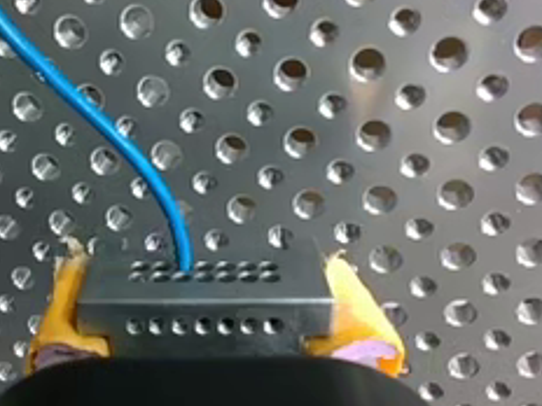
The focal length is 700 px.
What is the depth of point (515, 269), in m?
0.204
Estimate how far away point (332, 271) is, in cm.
12.7
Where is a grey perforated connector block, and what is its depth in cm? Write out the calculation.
Pixel: (239, 309)
Edge pixels: (77, 308), (329, 296)
Size in the image = sqrt((329 - 77)**2 + (308 - 296)**2) = 252 px
Actual size ~ 4.0 cm
Distance from the camera = focal length * actual size / size in the image = 700 * 4.0 / 252 = 11.1 cm
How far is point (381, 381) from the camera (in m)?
0.083
